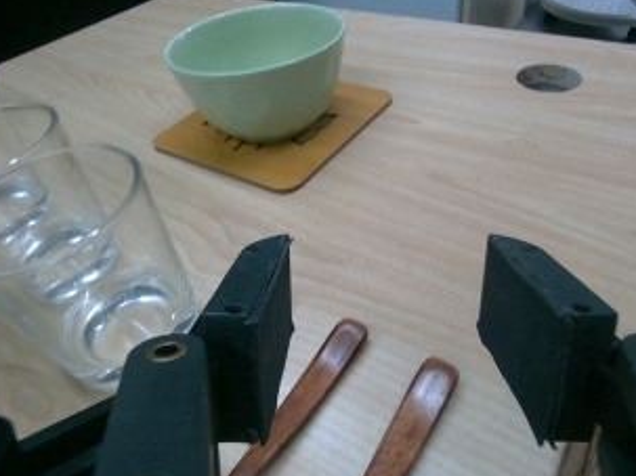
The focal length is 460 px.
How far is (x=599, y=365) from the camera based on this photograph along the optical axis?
68mm

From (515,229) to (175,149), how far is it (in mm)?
243

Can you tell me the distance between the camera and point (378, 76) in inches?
15.45

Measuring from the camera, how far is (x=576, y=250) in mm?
224

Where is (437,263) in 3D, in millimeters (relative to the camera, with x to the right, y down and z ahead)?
(62, 13, 232)

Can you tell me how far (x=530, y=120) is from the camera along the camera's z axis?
31.2cm

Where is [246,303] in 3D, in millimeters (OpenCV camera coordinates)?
(-11, 11, 75)

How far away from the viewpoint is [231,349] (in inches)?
2.86

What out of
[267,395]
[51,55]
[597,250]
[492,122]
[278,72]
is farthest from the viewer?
[51,55]

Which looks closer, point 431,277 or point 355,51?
point 431,277

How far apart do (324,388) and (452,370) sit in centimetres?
5.3

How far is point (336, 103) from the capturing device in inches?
14.09

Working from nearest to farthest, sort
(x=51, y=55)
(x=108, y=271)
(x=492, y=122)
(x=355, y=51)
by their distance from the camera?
1. (x=108, y=271)
2. (x=492, y=122)
3. (x=355, y=51)
4. (x=51, y=55)

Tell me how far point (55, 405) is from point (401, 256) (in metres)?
0.175

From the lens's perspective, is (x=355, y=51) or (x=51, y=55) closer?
(x=355, y=51)

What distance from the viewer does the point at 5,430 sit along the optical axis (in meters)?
0.057

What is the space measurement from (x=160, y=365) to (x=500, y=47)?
1.416 ft

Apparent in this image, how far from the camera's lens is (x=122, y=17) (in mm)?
605

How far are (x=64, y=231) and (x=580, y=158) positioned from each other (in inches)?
11.53

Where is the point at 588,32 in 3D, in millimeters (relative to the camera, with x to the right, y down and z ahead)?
(1047, -796, 1687)

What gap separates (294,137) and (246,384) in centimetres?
27.5

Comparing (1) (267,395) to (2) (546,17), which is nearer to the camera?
(1) (267,395)

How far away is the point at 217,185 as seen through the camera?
309mm
